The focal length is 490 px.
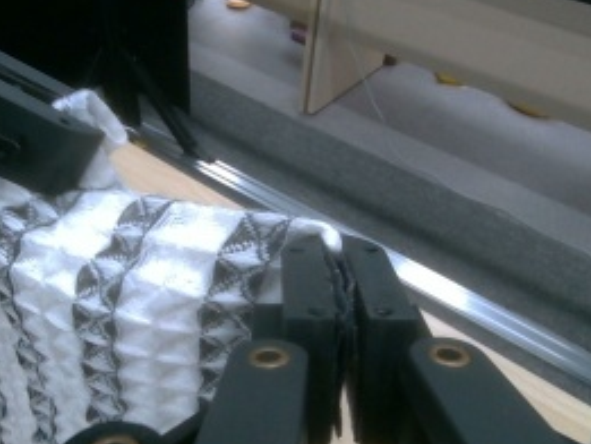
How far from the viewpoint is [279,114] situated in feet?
6.187

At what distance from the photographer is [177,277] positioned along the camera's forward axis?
0.103 m

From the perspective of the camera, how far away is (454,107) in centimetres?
203.7

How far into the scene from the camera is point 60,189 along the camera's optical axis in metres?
0.139

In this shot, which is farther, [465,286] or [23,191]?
[465,286]

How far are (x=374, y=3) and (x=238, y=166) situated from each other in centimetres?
65.9

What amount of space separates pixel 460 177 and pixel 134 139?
1.122 metres

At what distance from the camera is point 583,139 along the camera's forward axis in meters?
1.966

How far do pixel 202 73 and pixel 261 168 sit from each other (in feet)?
2.159

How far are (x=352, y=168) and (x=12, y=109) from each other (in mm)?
1590

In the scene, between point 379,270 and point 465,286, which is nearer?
point 379,270

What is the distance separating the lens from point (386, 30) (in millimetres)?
1578

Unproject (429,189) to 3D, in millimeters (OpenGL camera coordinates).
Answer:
(438, 107, -1643)

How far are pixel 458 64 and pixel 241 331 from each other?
1568 mm

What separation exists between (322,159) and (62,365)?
5.301 feet

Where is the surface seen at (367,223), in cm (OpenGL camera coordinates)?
(21.8, -0.4, -150.7)

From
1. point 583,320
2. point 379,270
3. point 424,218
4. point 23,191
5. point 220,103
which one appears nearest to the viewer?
point 379,270

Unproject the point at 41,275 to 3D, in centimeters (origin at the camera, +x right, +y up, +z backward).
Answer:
(-5.6, -1.2, -10.6)

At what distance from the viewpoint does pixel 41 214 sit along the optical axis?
5.39 inches

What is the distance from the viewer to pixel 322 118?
1.886m

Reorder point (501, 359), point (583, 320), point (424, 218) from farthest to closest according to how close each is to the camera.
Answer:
1. point (424, 218)
2. point (583, 320)
3. point (501, 359)

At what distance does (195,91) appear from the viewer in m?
1.954

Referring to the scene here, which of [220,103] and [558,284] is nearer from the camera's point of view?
[558,284]
